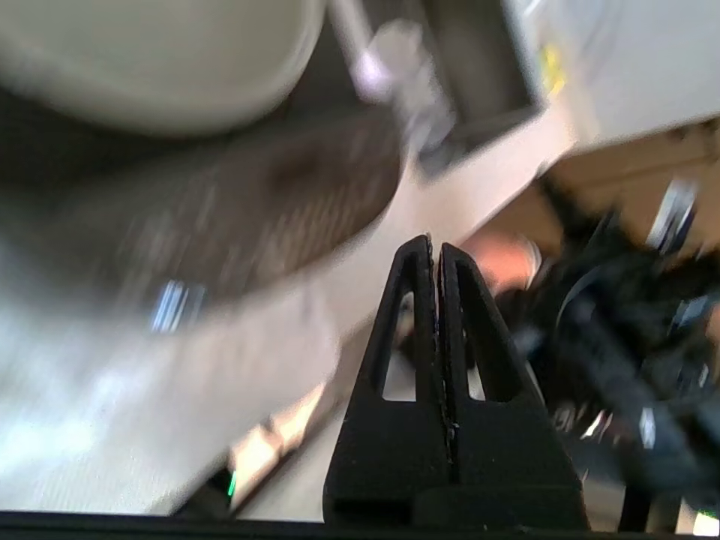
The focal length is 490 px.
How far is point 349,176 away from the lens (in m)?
0.303

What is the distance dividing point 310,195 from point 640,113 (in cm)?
99.9

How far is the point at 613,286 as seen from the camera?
49.1 centimetres

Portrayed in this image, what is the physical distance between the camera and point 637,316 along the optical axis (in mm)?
492

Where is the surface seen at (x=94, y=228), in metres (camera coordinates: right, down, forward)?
(-0.108, -0.017, 0.204)

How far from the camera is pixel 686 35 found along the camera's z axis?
89.8 cm

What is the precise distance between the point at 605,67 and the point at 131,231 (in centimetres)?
108.2

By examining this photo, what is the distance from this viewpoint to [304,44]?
0.334 m

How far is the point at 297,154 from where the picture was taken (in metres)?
0.274

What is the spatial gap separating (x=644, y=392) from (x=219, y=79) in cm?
50.7

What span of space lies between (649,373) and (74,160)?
0.539 meters

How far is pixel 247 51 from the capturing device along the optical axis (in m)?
0.348

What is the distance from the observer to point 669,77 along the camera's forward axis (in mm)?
946

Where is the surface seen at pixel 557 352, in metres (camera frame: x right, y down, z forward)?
(0.227, 0.095, 0.548)

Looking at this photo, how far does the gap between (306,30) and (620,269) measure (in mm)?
372

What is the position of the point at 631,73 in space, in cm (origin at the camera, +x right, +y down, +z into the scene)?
(56.1, -40.5, 97.9)

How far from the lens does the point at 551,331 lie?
537 mm
